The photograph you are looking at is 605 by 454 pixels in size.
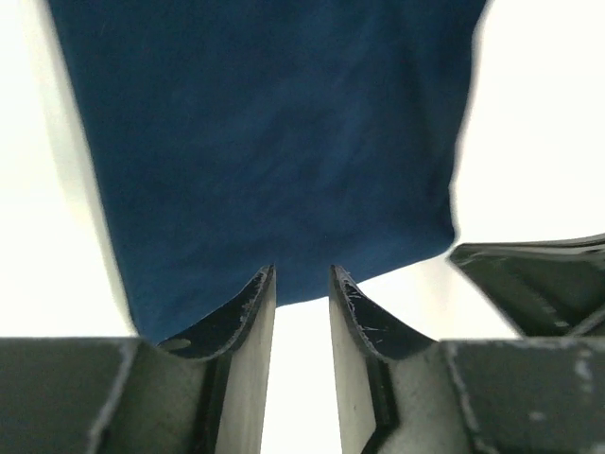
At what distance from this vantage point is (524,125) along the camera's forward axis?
0.325 meters

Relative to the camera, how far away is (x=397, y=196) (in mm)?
259

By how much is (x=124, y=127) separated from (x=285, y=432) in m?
0.252

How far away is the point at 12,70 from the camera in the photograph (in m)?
0.140

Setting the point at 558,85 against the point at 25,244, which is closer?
the point at 25,244

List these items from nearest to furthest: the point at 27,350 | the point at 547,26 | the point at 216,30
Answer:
the point at 27,350 → the point at 216,30 → the point at 547,26

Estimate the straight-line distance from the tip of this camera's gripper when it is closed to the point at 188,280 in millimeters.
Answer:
80

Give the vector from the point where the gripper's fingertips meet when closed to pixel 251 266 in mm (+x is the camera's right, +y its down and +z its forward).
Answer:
(-29, 6, 68)

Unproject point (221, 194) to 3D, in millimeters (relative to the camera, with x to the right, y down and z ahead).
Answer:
(-43, -17, 193)

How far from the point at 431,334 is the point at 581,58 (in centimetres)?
29.8

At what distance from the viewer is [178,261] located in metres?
0.193

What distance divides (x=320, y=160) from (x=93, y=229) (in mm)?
126

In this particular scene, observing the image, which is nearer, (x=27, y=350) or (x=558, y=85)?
(x=27, y=350)

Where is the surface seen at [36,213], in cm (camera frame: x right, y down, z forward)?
(-11.8, -0.5, 15.9)

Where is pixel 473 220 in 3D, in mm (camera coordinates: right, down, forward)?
(153, -5, 327)

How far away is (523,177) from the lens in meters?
0.350

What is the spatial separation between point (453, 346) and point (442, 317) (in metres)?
0.350

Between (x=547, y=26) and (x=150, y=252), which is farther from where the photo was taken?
(x=547, y=26)

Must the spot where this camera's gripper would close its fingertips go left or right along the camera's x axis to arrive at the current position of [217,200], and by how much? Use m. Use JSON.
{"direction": "left", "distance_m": 0.044}

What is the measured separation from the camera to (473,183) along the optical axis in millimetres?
310

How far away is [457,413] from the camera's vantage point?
0.032 meters

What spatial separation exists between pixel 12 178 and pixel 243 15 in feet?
0.404

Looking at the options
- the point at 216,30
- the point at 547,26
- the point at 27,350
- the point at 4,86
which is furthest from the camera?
the point at 547,26

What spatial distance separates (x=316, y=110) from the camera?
0.205 meters

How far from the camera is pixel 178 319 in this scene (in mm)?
204

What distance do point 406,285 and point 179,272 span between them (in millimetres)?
192

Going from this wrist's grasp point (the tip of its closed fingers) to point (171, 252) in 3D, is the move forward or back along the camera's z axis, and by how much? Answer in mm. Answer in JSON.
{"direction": "forward", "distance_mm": 41}
